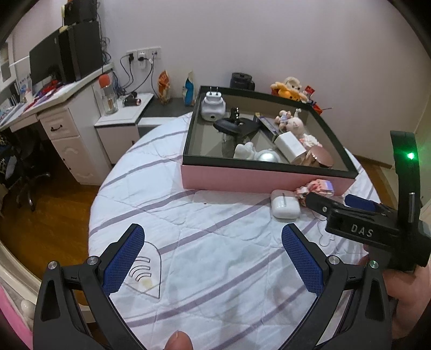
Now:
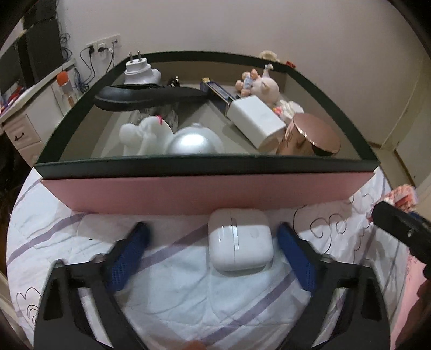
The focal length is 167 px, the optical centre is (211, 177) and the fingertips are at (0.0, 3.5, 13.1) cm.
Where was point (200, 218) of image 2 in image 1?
[265, 194]
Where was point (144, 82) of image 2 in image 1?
[220, 111]
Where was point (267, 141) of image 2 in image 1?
[296, 159]
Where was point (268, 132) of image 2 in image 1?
[297, 154]
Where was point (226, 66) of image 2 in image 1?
[269, 104]
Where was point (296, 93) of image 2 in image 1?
[313, 126]
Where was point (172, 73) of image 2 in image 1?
[233, 105]
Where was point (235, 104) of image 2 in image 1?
[280, 137]
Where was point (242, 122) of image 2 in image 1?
[283, 148]
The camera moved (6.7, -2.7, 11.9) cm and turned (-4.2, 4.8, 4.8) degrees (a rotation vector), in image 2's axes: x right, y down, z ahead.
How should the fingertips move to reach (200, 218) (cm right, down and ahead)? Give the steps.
Same point in image 1: (265, 194)
Lens distortion: too large to triangulate
Estimated depth ≈ 11.6 cm
Right of the camera ≈ -0.8 cm
Down from the camera ≈ 3.0 cm
From the fingertips = (right, down, depth) − fingertips = (-0.8, 3.0, 11.6) − (0.0, 3.5, 13.1) = (-0.8, -0.5, -1.5) cm
Between the fingers? yes
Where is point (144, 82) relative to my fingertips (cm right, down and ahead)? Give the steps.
Same point in image 1: (220, 111)
Lens distortion: too large to triangulate
Estimated depth ≈ 18.2 cm
Right of the camera ≈ -8.9 cm
Down from the camera ≈ -12.6 cm
From the fingertips = (right, down, depth) − fingertips = (-8.9, -12.6, 18.2) − (0.0, 3.5, 13.1) = (-8.9, -16.1, 5.1) cm
Between the fingers? no
